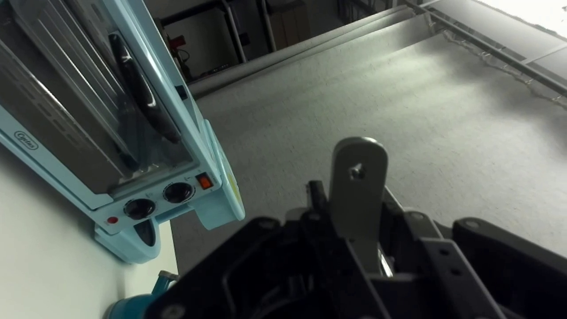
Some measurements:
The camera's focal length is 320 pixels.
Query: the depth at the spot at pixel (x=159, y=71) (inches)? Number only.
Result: 13.0
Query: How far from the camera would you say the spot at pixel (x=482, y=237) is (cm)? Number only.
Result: 11.2
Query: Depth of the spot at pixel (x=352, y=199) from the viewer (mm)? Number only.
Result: 142
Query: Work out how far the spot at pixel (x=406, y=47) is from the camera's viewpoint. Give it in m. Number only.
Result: 1.667
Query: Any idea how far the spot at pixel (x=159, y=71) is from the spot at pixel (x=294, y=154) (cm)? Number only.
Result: 110.0
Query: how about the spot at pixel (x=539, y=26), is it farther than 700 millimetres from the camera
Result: yes
